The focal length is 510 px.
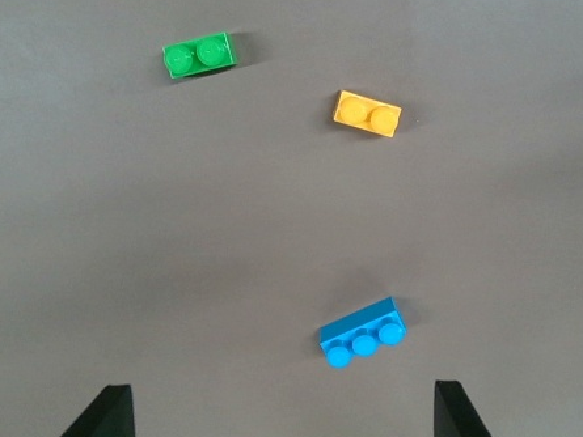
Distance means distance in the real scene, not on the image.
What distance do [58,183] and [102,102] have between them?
10.5cm

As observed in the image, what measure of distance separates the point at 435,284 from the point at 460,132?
0.585 feet

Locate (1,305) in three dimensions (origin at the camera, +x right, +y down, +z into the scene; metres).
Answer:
(-0.337, 0.101, 0.611)

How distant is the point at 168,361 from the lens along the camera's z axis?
0.627 metres

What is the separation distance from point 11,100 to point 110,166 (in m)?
0.120

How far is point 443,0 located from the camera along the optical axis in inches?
19.53

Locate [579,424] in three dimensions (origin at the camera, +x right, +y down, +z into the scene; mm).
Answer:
(372, 266, 640)

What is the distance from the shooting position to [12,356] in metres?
0.631

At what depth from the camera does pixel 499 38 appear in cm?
50.5

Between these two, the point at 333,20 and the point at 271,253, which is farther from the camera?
the point at 271,253

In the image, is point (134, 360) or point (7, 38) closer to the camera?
point (7, 38)

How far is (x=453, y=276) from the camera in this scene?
0.585m

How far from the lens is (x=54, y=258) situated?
59.2 centimetres

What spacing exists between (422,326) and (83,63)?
477 mm

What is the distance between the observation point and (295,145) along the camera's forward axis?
54.6 centimetres

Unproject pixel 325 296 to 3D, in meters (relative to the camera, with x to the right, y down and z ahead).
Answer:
(0.041, 0.091, 0.596)

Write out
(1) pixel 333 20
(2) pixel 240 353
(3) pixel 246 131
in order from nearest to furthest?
(1) pixel 333 20, (3) pixel 246 131, (2) pixel 240 353

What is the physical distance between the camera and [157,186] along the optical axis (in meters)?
0.563

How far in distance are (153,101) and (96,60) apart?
0.228 ft

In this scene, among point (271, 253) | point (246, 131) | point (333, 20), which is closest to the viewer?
point (333, 20)

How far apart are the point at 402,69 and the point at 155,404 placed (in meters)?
0.496

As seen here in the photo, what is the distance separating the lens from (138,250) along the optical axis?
1.921 feet

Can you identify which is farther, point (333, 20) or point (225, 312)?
point (225, 312)
